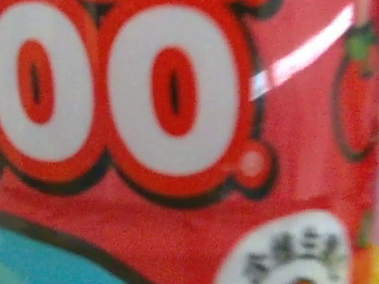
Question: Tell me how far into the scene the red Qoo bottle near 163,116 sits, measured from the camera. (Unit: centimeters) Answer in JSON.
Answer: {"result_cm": 5.2}

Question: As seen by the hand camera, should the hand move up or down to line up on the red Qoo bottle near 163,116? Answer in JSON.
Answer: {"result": "up"}

